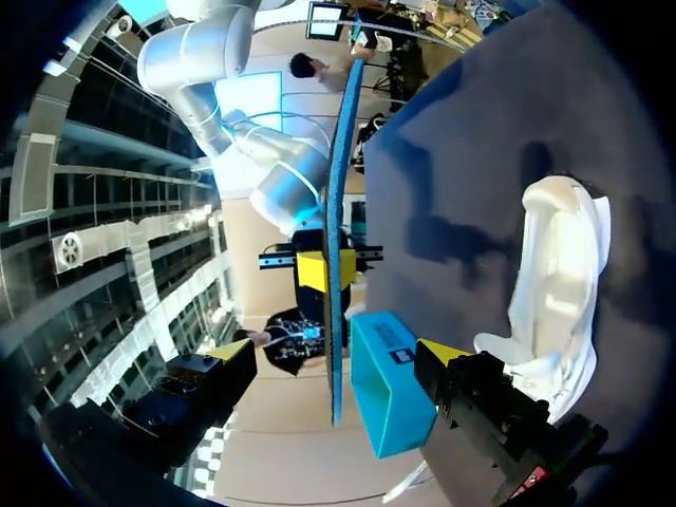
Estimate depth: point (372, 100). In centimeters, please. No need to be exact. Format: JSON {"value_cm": 177}
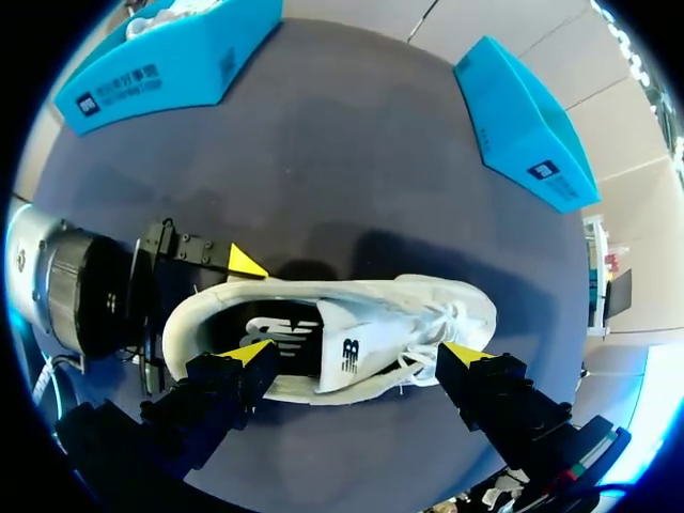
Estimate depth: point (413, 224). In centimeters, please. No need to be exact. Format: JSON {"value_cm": 25}
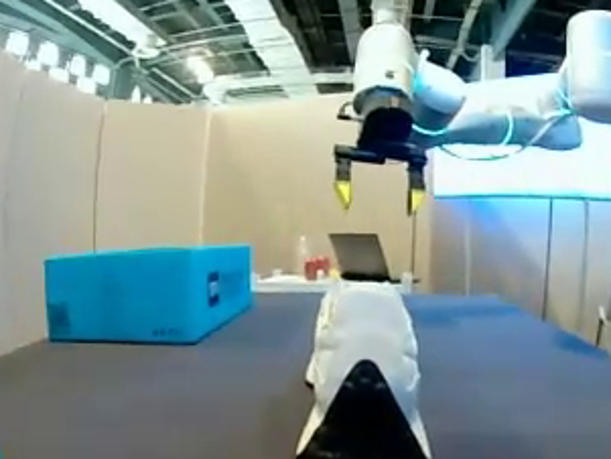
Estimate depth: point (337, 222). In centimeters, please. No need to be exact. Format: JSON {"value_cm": 267}
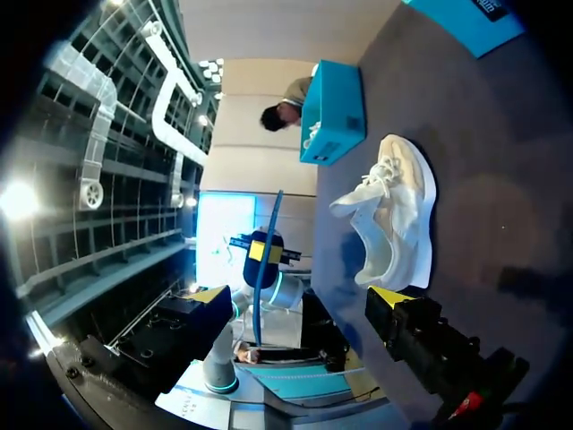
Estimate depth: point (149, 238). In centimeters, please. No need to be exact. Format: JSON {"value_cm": 516}
